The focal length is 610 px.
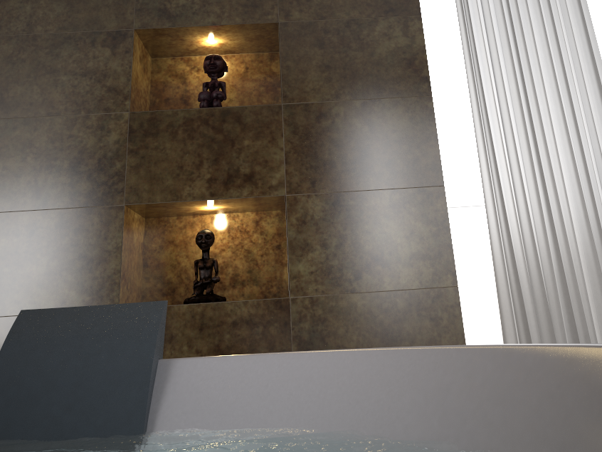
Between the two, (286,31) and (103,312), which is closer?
(103,312)

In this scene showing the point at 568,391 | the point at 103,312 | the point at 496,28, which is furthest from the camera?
the point at 496,28

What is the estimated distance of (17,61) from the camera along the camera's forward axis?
2396 millimetres

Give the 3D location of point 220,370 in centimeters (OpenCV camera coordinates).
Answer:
(-16, 28, 134)

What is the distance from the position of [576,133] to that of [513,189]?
0.33 m

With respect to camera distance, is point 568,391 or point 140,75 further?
point 140,75

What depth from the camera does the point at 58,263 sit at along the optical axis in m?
2.27

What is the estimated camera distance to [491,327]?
4.64 m

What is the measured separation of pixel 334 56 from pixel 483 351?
1.64m

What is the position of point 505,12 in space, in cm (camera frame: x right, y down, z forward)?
(84, -86, 237)

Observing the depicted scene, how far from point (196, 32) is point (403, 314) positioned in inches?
53.7

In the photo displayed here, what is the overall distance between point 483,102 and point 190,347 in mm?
1365

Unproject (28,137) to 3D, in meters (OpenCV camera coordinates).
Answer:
(-1.03, -0.34, 2.35)

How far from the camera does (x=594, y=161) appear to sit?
7.45 ft

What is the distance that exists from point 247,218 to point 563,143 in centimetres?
127

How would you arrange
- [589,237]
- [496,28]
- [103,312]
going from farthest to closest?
1. [496,28]
2. [589,237]
3. [103,312]

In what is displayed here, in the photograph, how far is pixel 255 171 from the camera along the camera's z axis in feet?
7.57

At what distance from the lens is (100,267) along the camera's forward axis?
2268mm

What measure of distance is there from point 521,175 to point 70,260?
5.38 ft

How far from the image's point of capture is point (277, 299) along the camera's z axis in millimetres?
2237

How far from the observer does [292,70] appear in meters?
2.37

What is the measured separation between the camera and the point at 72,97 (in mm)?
2366
